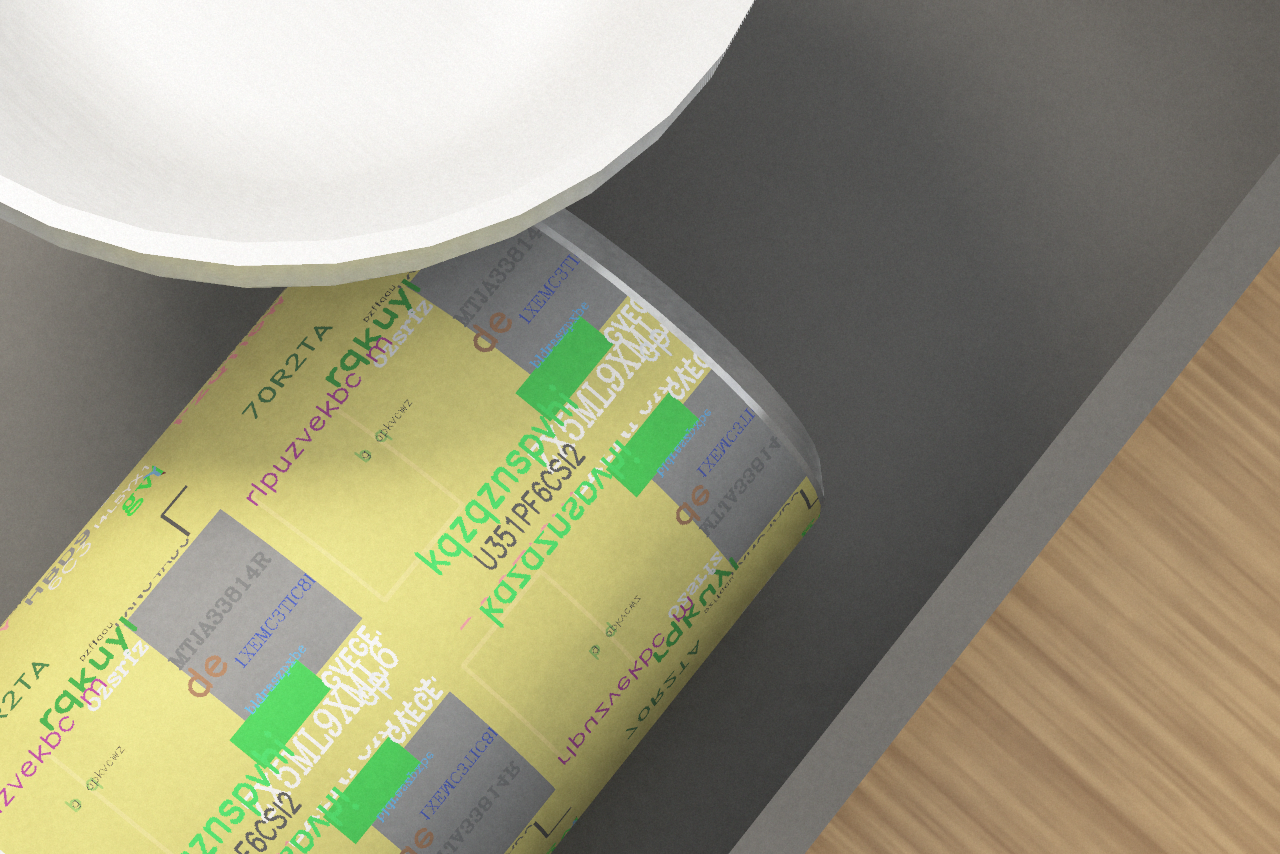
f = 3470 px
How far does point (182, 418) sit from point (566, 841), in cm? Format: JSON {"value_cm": 8.7}
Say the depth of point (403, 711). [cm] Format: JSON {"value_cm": 42.0}
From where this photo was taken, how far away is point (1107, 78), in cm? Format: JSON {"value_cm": 51.2}
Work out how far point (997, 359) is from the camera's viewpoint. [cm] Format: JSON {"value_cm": 50.3}
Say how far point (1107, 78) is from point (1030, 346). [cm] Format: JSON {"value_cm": 4.3}
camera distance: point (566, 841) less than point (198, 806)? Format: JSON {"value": false}
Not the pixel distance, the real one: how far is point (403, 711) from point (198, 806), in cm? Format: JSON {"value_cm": 2.7}
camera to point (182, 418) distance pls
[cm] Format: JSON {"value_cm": 44.7}
